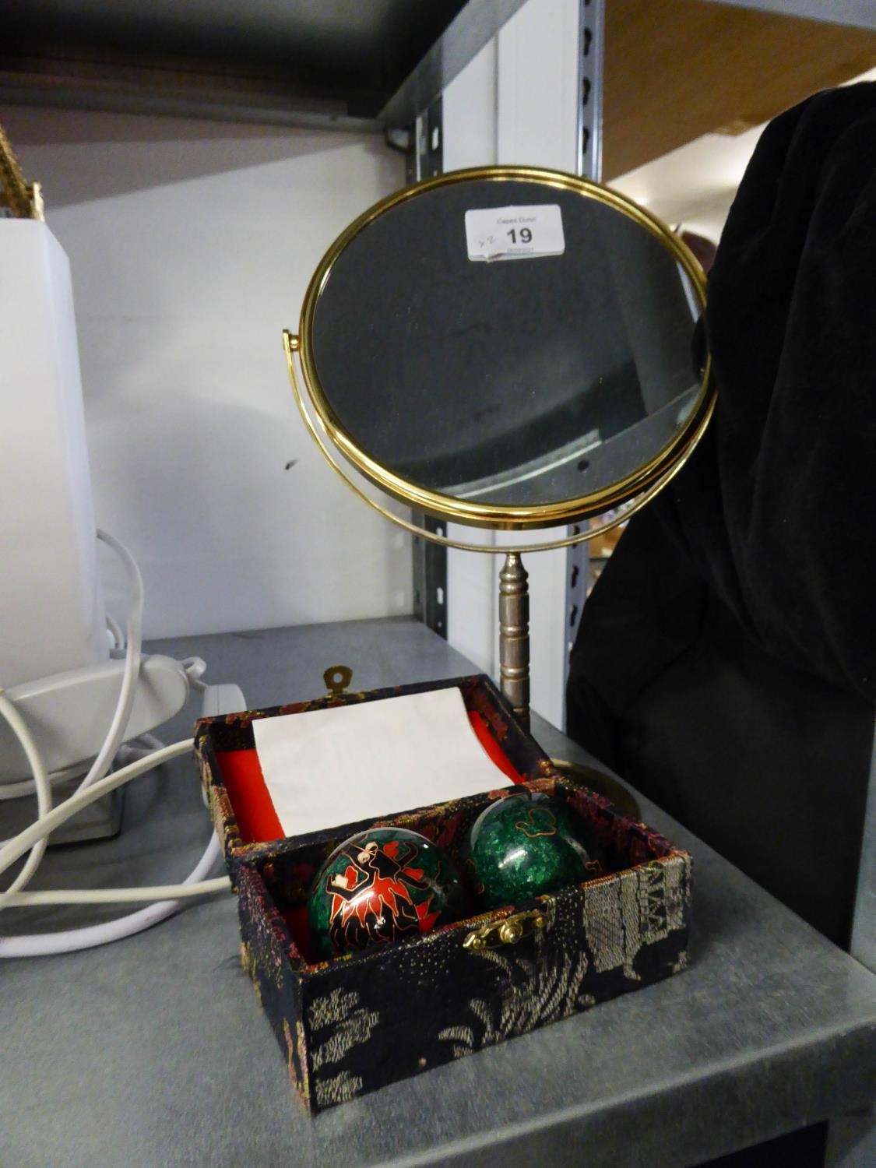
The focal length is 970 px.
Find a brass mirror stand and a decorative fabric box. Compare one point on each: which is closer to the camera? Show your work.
Brass mirror stand: at (499, 378), depth ~ 40.3 cm
Decorative fabric box: at (451, 960), depth ~ 25.8 cm
Depths: 25.8 < 40.3
Answer: decorative fabric box
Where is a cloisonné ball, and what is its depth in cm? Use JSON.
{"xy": [382, 890], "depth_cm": 27.4}
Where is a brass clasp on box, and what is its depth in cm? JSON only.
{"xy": [506, 931], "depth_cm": 26.0}
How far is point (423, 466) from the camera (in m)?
0.384
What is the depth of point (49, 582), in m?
0.376
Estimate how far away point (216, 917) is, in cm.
34.8
